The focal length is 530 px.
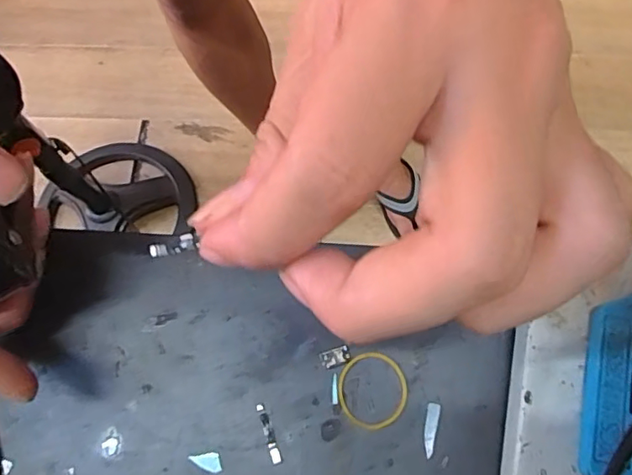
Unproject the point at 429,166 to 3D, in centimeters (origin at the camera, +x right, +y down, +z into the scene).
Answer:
(2.4, -1.5, 11.3)

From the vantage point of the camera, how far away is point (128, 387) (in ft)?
0.732

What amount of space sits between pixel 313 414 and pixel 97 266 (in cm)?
11.7

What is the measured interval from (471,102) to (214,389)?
15.9 centimetres

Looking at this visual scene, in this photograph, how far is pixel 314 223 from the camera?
11.7 centimetres

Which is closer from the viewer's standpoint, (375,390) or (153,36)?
(375,390)

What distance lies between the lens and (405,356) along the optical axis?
21.5 centimetres

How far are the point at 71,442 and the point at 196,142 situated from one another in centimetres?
104.5

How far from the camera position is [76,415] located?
0.220 metres

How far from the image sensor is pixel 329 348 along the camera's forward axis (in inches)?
8.63

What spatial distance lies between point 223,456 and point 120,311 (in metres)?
0.076

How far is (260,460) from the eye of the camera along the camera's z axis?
207 mm

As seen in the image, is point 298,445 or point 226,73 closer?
point 298,445

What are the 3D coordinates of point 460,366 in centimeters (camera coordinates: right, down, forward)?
(5.8, 5.2, 21.1)

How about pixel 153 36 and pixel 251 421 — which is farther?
pixel 153 36

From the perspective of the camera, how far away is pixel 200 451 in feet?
0.694

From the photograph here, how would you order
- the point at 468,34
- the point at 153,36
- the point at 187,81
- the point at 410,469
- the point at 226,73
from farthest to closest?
1. the point at 153,36
2. the point at 187,81
3. the point at 226,73
4. the point at 410,469
5. the point at 468,34

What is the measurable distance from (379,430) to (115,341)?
0.116 metres

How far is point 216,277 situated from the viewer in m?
0.237

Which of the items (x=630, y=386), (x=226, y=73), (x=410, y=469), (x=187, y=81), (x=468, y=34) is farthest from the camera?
(x=187, y=81)

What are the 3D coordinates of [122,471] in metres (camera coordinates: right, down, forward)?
(-0.075, 0.091, 0.212)

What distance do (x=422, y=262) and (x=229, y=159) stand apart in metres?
1.076

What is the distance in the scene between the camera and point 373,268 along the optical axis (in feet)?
0.363
